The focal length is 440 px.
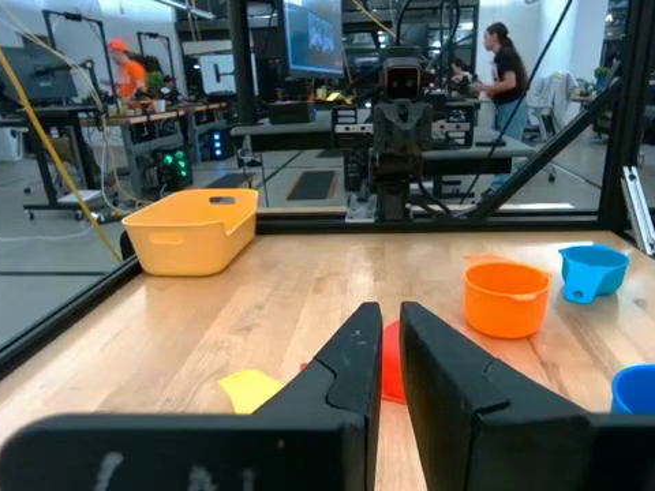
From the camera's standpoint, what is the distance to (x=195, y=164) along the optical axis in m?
5.485

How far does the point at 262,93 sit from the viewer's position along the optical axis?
1219mm

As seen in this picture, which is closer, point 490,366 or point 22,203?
point 490,366

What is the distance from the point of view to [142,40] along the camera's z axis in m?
4.861

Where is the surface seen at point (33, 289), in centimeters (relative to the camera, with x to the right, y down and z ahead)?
(-172.3, 26.1, 268.3)

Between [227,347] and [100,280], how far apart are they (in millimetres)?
246

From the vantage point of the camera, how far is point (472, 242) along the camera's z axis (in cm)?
68.4

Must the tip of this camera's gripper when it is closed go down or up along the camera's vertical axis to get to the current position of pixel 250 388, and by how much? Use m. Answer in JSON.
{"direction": "down", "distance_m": 0.086}

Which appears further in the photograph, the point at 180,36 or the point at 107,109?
the point at 180,36

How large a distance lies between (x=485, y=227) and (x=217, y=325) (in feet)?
1.534

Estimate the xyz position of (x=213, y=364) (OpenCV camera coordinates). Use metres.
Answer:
(-0.105, 0.111, 0.416)

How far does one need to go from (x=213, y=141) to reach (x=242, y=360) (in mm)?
5488

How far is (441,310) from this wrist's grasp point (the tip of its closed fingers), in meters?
0.397

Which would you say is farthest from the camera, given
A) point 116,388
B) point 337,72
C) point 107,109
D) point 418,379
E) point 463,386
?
point 107,109

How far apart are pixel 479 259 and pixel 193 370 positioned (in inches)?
16.03

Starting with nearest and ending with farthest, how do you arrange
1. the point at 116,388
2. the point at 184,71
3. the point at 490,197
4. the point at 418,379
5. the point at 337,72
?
the point at 418,379 < the point at 116,388 < the point at 490,197 < the point at 337,72 < the point at 184,71

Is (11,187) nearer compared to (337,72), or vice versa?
(337,72)

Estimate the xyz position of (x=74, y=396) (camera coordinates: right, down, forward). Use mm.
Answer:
(-215, 129, 386)

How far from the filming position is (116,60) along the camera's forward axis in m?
4.379

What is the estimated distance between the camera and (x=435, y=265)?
23.79 inches

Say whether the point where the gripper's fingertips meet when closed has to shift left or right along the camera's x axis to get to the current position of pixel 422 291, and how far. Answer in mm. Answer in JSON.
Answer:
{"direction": "right", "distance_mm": 99}

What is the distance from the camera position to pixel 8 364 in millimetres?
424

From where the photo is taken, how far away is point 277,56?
1.175 meters

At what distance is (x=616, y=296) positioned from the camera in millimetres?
484

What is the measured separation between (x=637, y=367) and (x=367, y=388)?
31.7 centimetres

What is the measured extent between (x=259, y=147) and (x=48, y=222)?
3597 mm

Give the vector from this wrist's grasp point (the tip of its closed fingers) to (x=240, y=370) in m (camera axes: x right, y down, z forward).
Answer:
(-0.095, 0.093, 0.297)
